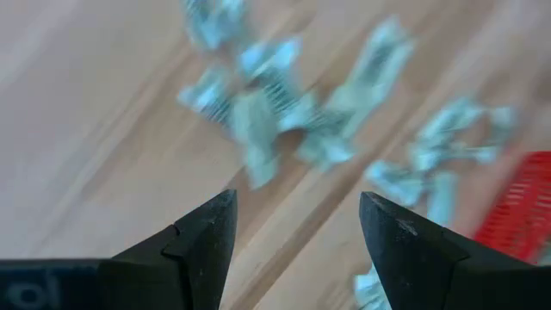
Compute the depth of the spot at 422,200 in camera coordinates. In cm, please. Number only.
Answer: 26.4
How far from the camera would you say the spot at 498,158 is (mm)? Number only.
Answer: 289
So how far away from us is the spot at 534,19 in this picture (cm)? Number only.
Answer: 26.2
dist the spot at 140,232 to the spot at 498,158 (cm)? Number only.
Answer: 34.2
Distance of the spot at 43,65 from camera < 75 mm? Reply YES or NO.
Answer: NO.
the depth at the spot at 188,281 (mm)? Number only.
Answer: 65
